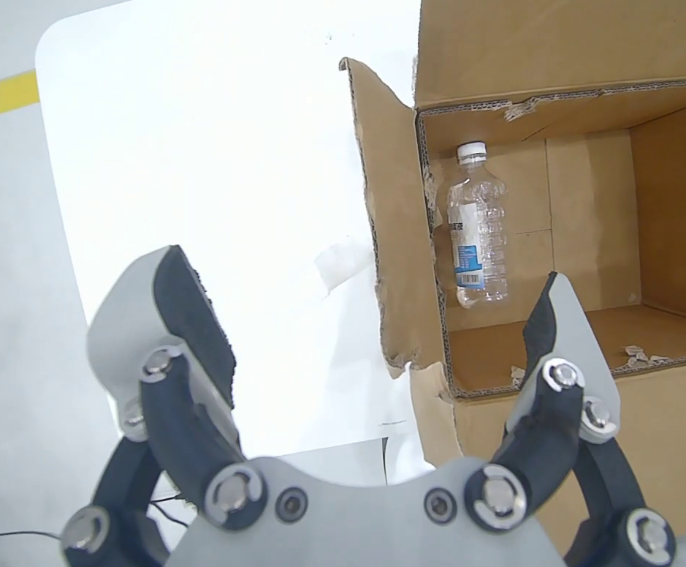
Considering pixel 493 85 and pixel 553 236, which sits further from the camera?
pixel 553 236

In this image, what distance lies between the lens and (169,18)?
40.0 centimetres

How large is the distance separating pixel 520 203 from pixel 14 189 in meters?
1.407

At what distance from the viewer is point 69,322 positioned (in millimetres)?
1115

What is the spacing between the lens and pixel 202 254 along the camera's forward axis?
44.1cm

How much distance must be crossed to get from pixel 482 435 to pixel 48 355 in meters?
1.344

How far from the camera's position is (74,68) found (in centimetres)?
41.5

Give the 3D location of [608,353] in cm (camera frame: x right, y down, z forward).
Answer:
(24.4, 6.6, 30.2)

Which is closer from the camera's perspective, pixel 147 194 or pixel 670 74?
pixel 670 74

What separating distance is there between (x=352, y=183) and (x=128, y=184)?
27.5cm

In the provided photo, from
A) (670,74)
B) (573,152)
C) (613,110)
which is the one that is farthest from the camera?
(573,152)

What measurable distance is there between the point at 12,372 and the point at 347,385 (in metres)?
1.272

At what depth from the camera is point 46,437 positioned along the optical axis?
1165mm

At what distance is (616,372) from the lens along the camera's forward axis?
276 mm

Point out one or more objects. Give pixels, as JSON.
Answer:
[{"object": "clear water bottle", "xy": [478, 227]}]

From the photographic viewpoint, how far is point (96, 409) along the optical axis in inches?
45.21

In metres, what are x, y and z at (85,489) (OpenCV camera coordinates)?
(-0.842, 0.672, 1.182)

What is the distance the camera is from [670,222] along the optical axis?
0.347 metres
